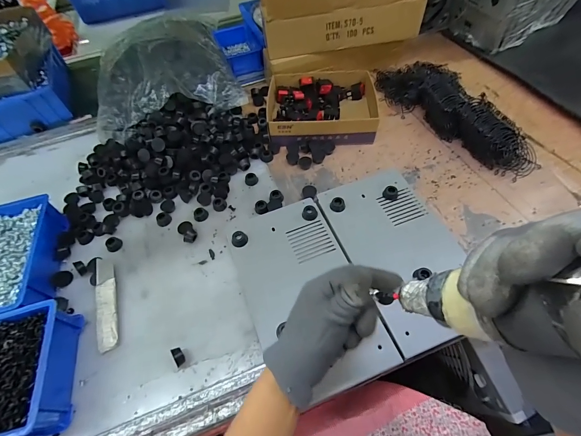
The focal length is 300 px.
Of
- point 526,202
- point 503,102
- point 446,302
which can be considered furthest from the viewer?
point 503,102

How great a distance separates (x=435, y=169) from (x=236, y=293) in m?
0.41

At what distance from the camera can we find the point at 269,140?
0.57 meters

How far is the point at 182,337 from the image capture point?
1.342 feet

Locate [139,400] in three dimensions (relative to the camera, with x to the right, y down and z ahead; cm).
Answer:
(-18.9, 22.8, 37.1)

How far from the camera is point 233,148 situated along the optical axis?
1.823 ft

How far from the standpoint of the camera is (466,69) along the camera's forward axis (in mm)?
666

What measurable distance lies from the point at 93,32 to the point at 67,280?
89.1 cm

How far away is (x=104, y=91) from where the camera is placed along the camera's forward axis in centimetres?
59.7

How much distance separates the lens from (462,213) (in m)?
0.48

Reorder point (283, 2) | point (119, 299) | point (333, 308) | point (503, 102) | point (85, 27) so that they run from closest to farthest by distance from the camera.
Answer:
point (333, 308) < point (119, 299) < point (283, 2) < point (503, 102) < point (85, 27)

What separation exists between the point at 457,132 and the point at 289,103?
327 mm

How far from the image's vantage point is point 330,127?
0.56m

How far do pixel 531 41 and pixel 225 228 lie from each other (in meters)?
0.85

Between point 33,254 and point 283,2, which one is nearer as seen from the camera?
point 33,254

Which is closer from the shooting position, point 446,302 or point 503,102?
point 446,302

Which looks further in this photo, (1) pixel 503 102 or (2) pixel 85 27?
(2) pixel 85 27

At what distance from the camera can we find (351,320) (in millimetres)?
261

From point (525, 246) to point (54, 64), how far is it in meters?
0.97

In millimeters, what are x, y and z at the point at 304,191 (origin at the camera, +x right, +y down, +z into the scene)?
(24, -46, 514)

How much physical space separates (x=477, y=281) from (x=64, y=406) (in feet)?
1.54

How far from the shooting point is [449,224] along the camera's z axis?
472 mm

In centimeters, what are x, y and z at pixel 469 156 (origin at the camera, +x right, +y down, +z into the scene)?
(32.5, -11.2, 53.9)
